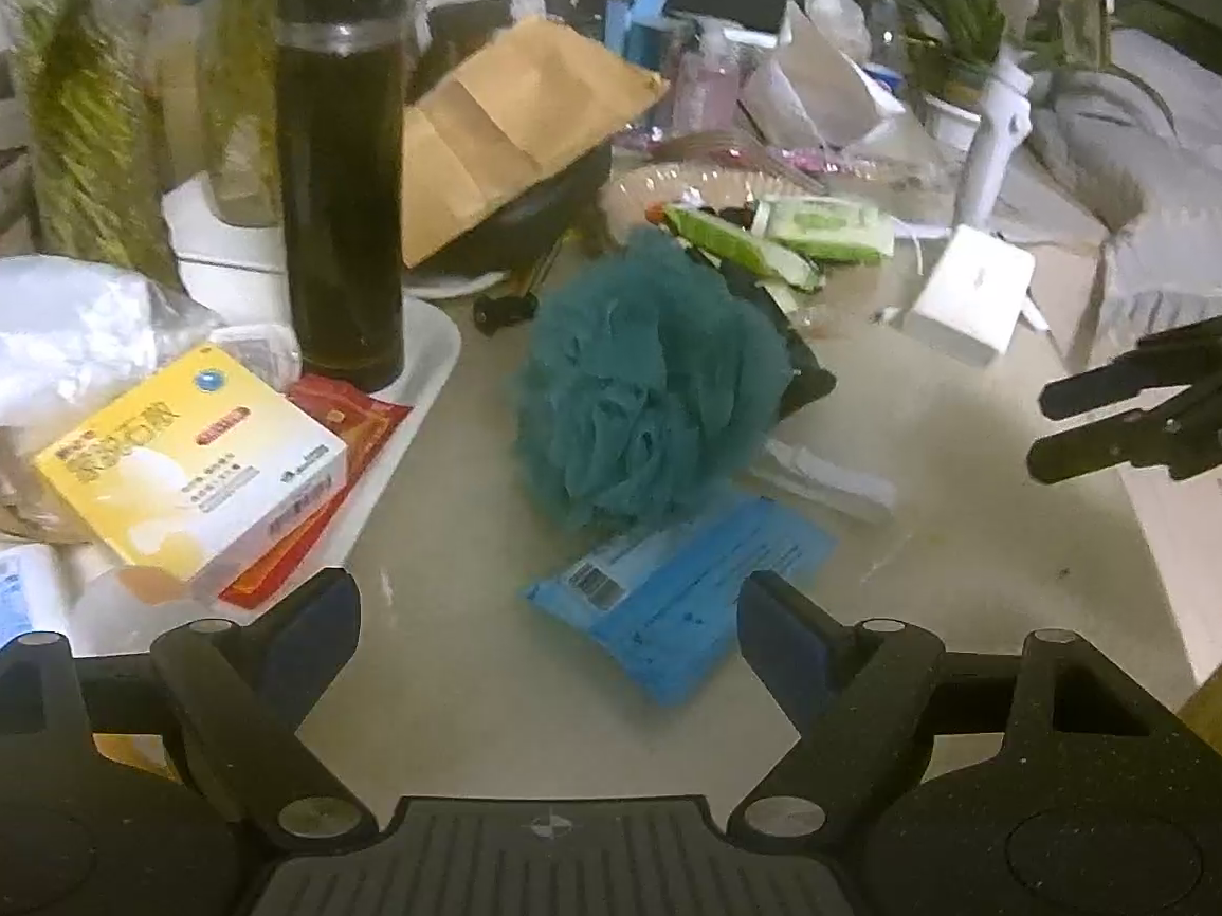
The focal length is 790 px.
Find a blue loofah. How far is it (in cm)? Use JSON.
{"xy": [653, 383], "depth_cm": 30.2}
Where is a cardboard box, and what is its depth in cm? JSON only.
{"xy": [200, 464], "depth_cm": 31.2}
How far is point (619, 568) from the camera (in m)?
0.327
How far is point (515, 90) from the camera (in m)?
0.496
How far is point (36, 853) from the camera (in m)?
0.047
